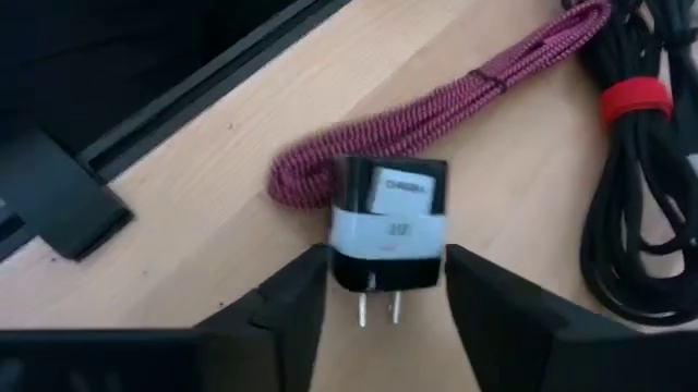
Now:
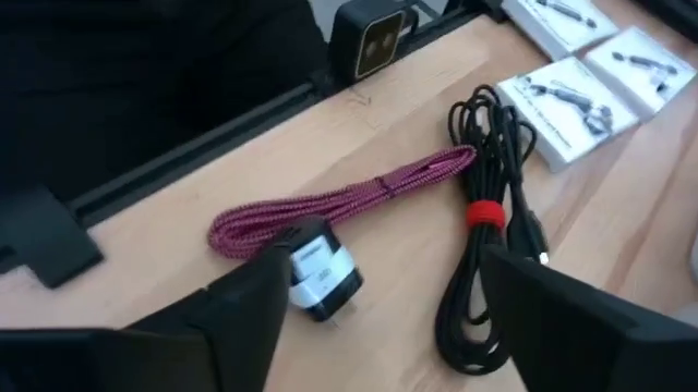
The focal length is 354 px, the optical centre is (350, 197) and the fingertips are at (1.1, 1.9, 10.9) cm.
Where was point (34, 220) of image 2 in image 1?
[38, 179]
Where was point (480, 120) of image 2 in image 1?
out of view
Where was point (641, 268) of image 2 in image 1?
out of view
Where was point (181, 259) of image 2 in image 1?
[227, 210]
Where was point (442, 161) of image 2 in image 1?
[558, 32]
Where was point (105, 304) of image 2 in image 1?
[142, 274]
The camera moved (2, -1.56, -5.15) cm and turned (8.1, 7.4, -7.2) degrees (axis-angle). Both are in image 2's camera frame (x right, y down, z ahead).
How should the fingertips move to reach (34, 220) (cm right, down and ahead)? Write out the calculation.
Match in image 1: (38, 179)
Lens distortion: small
Corrected for the turn = (38, 179) rotated by (-8.1, -7.4, 7.2) degrees = (-50, 183)
Parallax in x = -50 - 34 = -84 px
Pixels from centre = -50 - 350 = -400 px
Depth = (focal length * move right - pixels from centre * move ahead) / parallax = (354 * 2 - (-400) * (-5.15)) / (-84) = (708 - 2060) / (-84) = -1352 / (-84) = 16.1 cm
Right of the camera: about -14.6 cm
Down from the camera: about 1.0 cm
Offset = (right, down, depth) - fingertips = (-14.6, 1.0, 16.1) - (1.1, 1.9, 10.9) = (-15.7, -0.9, 5.2) cm
Between the fingers? no
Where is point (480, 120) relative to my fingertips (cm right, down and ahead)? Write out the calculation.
Match in image 1: out of view, so can't triangulate
Estimated depth: about 25.0 cm
Right of the camera = (x - centre x) * depth / focal length = (480 - 350) * 25.0 / 354 = 9.2 cm
Down from the camera = (y - centre y) * depth / focal length = (120 - 197) * 25.0 / 354 = -5.4 cm
Offset = (right, down, depth) - fingertips = (9.2, -5.4, 25.0) - (1.1, 1.9, 10.9) = (8.1, -7.3, 14.1) cm
Between the fingers? no
